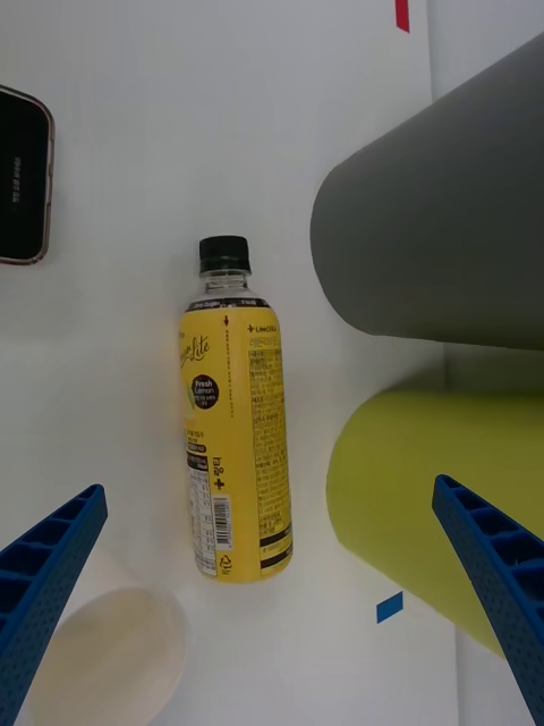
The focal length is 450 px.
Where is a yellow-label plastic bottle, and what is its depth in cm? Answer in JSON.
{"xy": [235, 441], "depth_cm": 25.1}
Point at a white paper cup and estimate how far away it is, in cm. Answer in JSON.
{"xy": [102, 653], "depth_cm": 26.5}
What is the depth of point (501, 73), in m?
0.210
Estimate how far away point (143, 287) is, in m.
0.279
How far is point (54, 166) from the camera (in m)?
0.248
